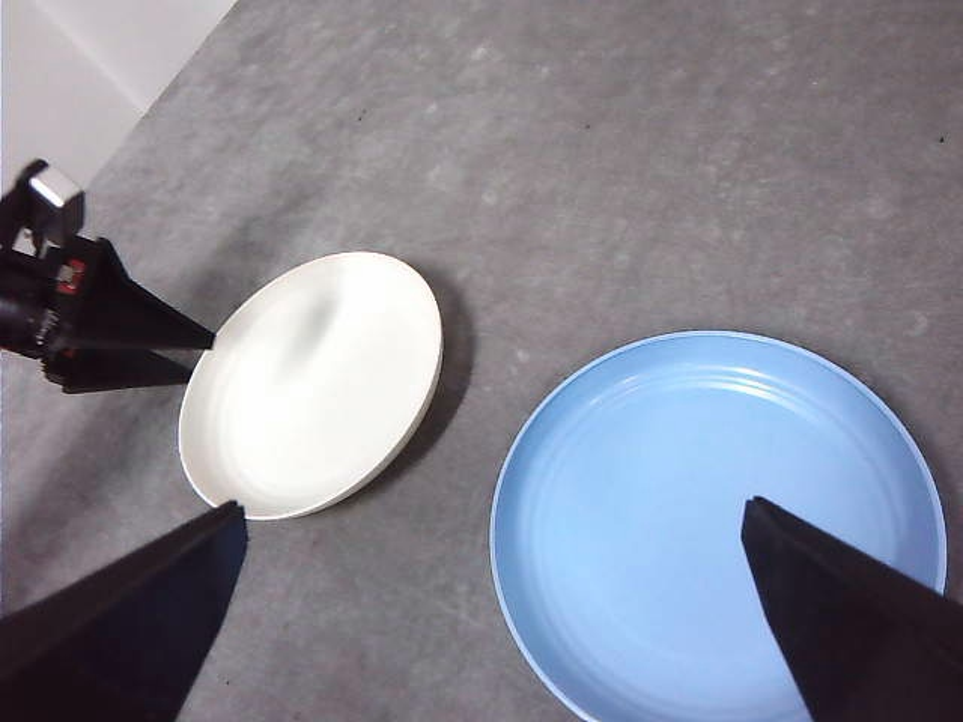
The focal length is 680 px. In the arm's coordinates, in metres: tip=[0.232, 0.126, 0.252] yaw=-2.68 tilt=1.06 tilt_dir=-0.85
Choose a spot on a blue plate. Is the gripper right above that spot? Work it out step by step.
Blue plate: pixel (718, 518)
Spot straight below the gripper: (712, 720)
Offset right in the image ≈ 0.019 m
Offset up in the image ≈ 0.085 m
Image right, in the arm's axes = (cos(yaw), sin(yaw)) = (cos(-2.68), sin(-2.68)) = (-0.895, -0.445)
Image up, in the arm's axes = (-sin(yaw), cos(yaw)) = (0.445, -0.895)
Move = offset right * image right + offset up * image up = 0.019 * (-0.895, -0.445) + 0.085 * (0.445, -0.895) = (0.021, -0.085) m
New position = tip + move = (0.232, 0.126) + (0.021, -0.085) = (0.253, 0.041) m
Length of the move = sqrt(0.021^2 + (-0.085)^2) = 0.088 m
Lined up (within 0.02 m)? 0.088 >= 0.02, so no
